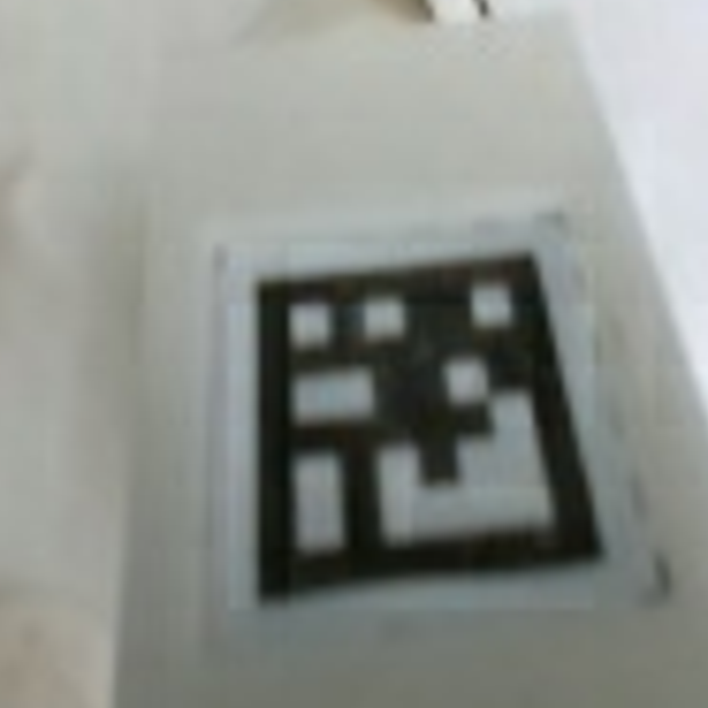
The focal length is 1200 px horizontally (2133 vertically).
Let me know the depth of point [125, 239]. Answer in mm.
141 millimeters
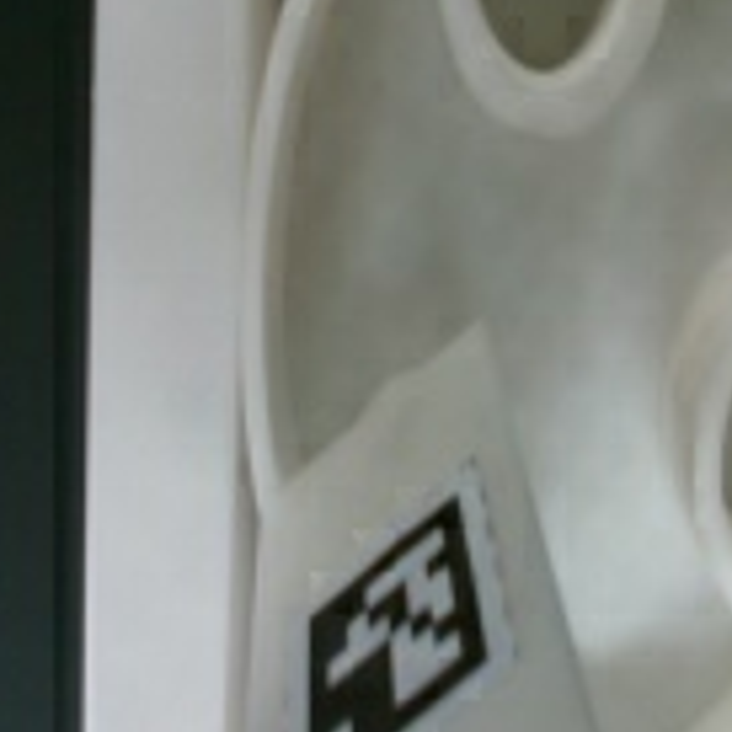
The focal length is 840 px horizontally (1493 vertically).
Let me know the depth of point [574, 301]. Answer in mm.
139 millimeters
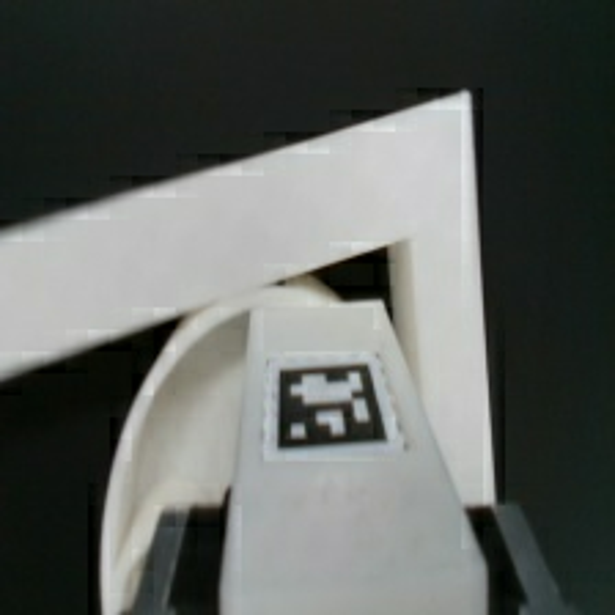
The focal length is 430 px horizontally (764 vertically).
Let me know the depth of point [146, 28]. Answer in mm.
140 millimeters
